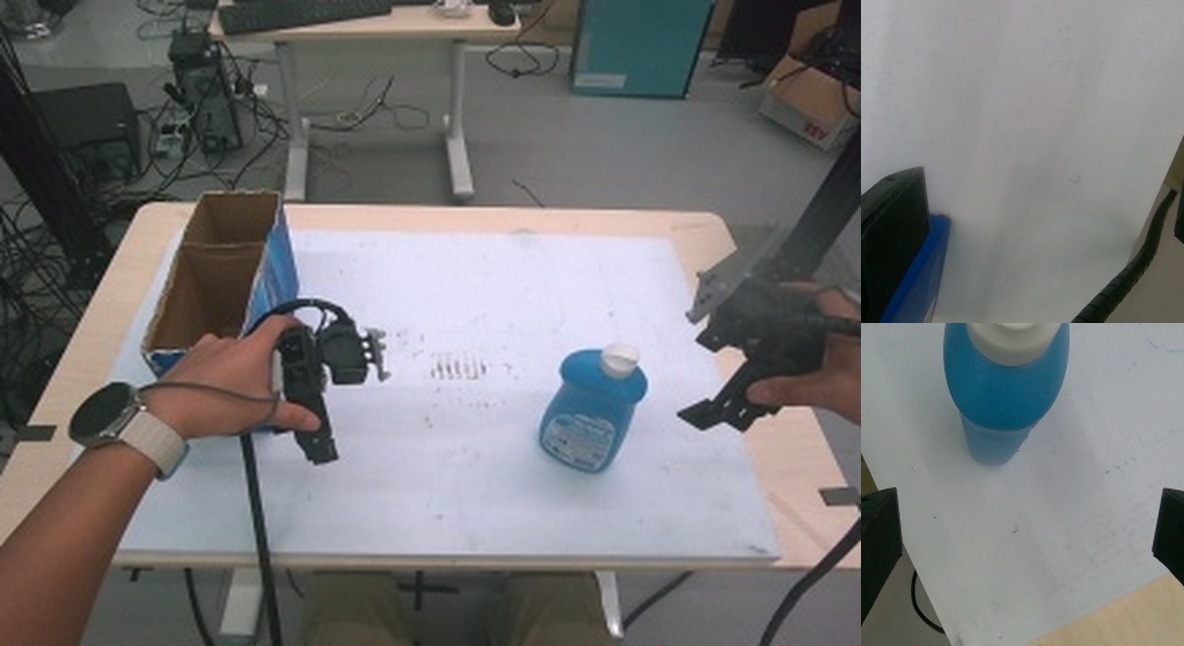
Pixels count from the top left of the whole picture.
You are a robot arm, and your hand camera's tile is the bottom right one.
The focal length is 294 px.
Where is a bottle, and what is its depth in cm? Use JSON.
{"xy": [1004, 389], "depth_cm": 11.2}
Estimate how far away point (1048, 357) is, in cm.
10.9
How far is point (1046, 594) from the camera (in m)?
0.28
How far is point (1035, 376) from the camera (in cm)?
11.1
